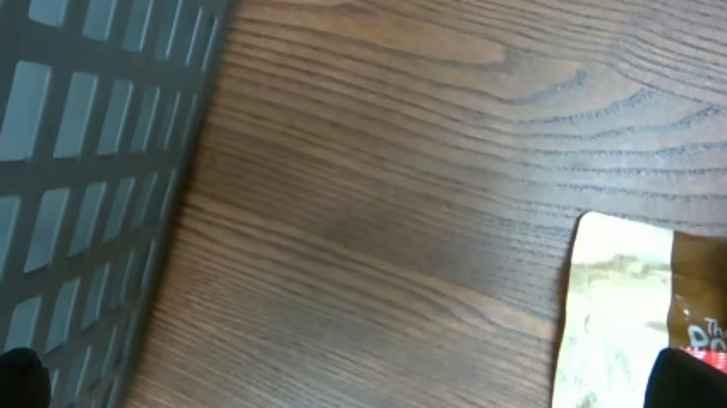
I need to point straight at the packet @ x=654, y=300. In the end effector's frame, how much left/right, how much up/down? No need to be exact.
Right by 145 mm, then down by 87 mm
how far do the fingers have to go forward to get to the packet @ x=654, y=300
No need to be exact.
About 134 mm
